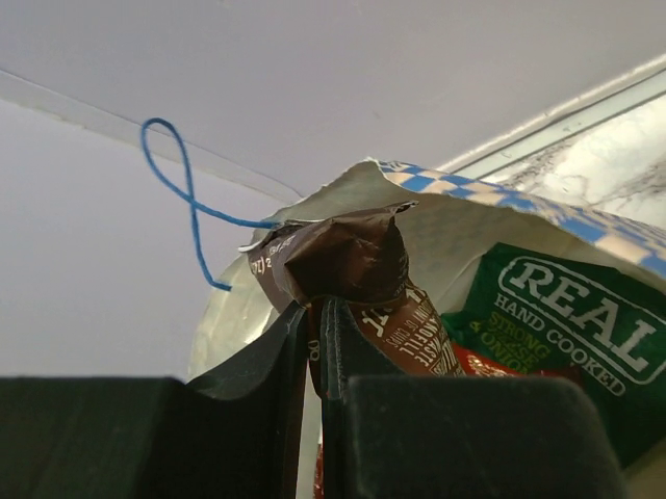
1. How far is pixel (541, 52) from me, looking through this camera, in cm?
37.4 cm from the camera.
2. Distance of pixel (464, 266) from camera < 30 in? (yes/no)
Yes.
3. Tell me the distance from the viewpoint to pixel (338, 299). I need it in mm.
Close to 138 mm.
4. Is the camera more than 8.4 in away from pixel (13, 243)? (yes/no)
Yes.
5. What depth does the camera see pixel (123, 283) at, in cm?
It's about 37.3 cm away.
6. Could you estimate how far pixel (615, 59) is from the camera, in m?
It's 0.385 m away.
